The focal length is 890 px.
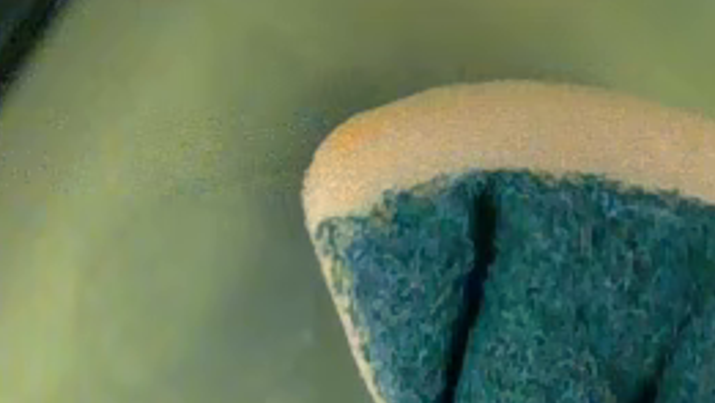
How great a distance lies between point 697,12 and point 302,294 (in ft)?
0.334

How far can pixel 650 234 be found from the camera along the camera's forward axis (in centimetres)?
8.2

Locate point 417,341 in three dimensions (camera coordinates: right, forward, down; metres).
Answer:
(0.006, 0.086, 0.014)

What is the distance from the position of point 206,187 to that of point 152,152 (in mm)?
13

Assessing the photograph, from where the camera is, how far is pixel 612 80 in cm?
18.1

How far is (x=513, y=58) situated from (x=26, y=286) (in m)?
0.109

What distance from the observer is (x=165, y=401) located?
19.3cm

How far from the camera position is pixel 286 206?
189 mm

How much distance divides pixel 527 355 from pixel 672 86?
115mm

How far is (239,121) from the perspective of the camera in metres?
0.189

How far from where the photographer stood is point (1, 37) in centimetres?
18.2

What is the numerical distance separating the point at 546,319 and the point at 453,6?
11.3cm

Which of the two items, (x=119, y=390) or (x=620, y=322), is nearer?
(x=620, y=322)

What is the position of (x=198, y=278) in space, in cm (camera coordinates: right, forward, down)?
(-3.1, 19.2, 1.6)

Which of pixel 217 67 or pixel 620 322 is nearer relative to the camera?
pixel 620 322

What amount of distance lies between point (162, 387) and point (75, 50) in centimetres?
7.0

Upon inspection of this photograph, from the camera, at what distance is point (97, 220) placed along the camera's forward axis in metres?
0.193

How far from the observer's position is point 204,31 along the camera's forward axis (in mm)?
189

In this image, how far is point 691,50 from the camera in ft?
0.587

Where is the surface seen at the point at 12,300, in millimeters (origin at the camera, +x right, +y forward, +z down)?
(-68, 195, 20)
